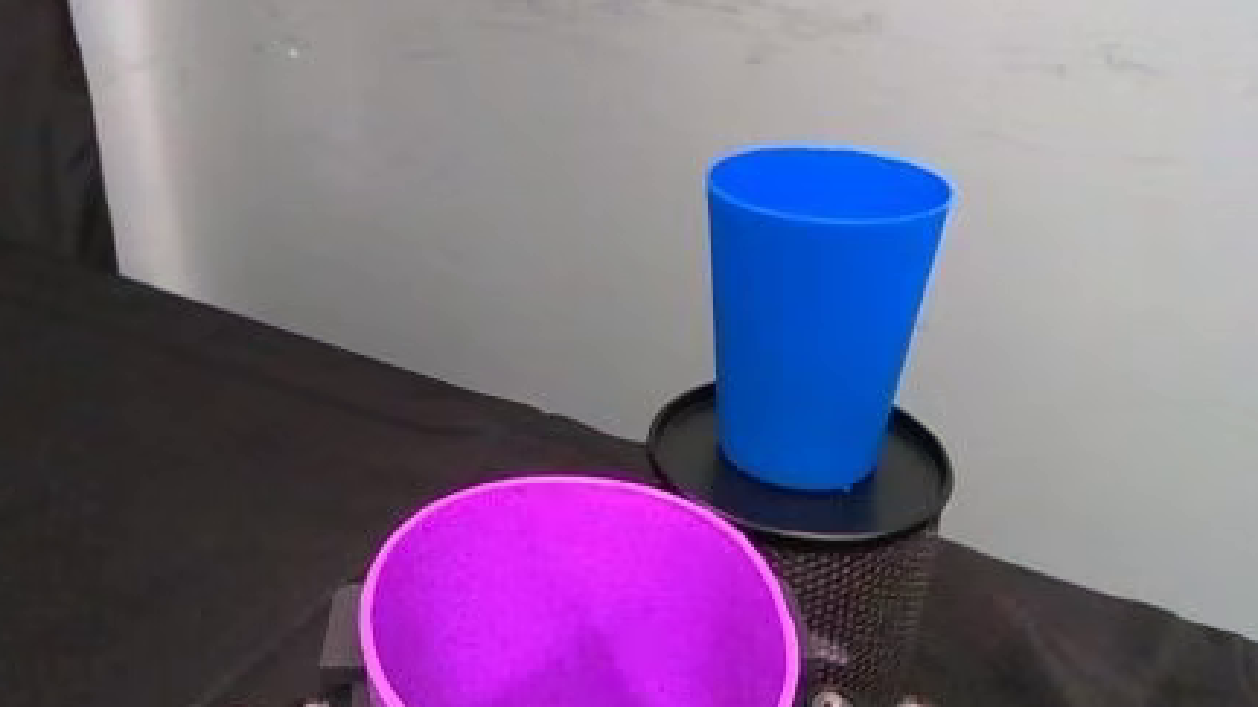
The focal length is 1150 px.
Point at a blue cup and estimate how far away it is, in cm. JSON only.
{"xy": [825, 234], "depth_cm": 27.5}
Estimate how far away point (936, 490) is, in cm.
31.0
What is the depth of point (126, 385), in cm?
56.0
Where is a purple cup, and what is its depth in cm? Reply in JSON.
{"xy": [580, 644], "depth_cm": 16.3}
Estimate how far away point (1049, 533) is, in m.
0.736
